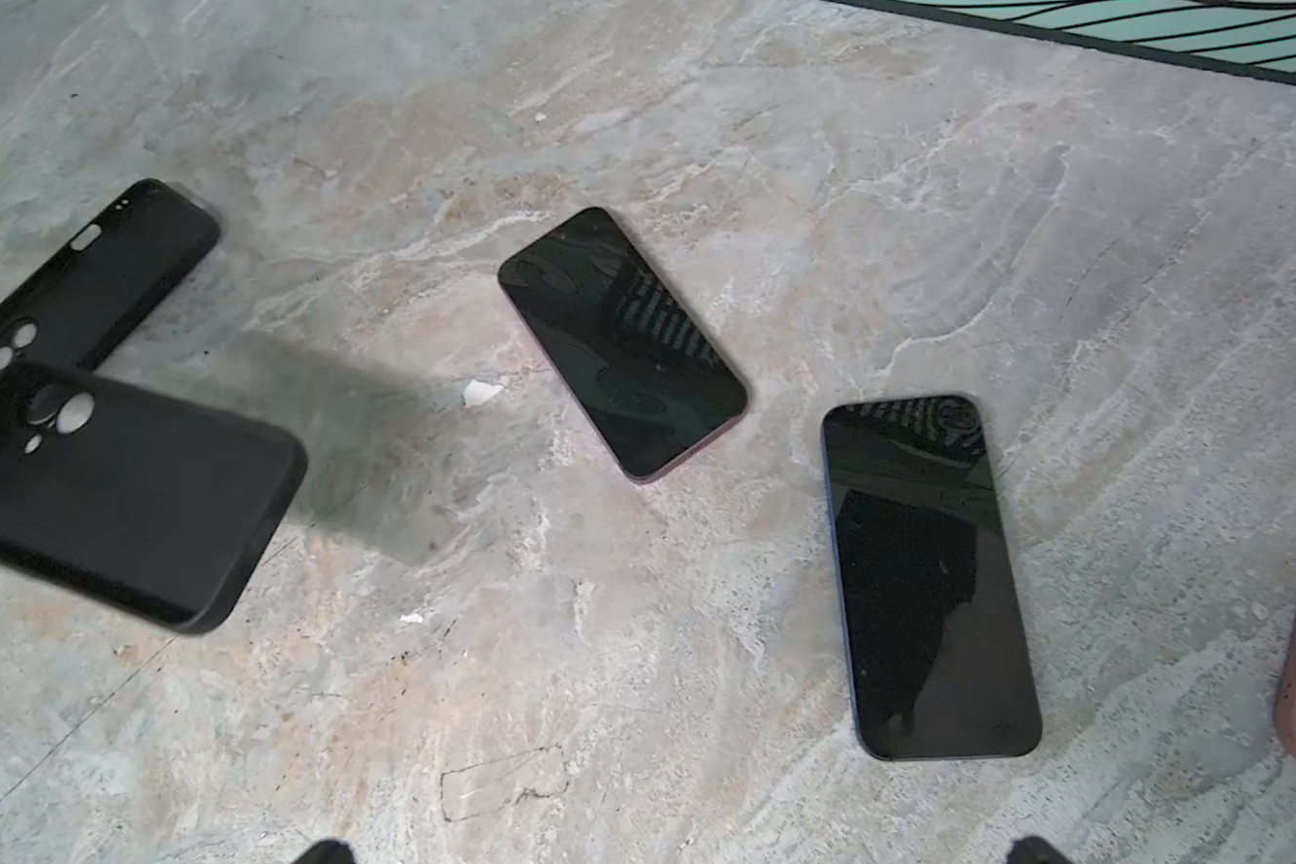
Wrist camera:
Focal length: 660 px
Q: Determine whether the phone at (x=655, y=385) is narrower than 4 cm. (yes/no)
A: No.
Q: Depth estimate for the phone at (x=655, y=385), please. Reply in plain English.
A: About 32.2 cm from the camera.
